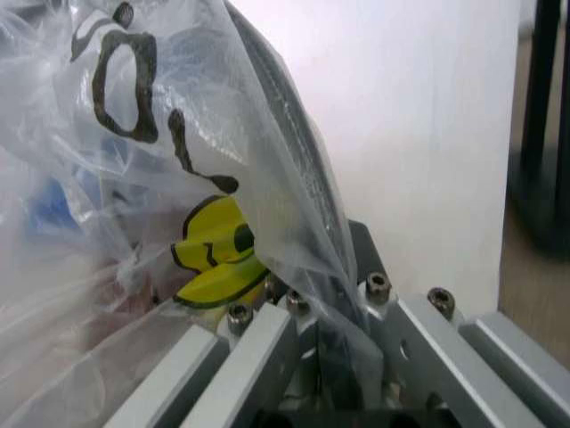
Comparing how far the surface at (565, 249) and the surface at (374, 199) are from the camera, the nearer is the surface at (374, 199).
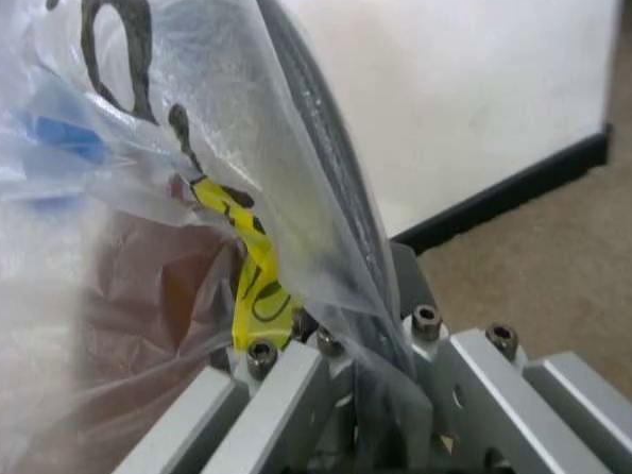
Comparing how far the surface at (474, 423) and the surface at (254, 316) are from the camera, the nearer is the surface at (474, 423).
